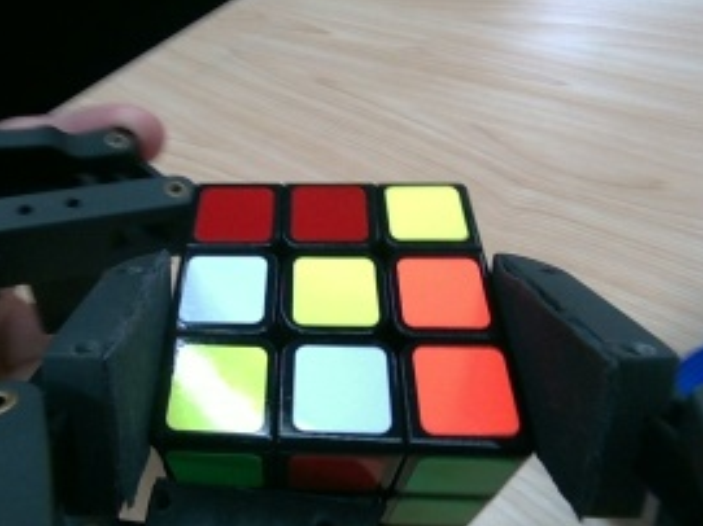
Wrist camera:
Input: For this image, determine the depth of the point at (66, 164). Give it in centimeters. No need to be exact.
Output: Close to 13 cm.
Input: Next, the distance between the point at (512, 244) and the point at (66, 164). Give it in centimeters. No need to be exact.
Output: About 20 cm, straight-line.
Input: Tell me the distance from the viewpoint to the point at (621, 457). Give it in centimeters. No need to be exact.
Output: The camera is 7 cm from the point at (621, 457).
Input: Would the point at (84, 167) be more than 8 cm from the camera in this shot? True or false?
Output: true
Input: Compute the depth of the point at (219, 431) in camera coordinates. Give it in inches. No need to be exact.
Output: It's about 3 in away.
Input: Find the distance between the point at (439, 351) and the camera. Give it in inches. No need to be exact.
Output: 3 in or so.
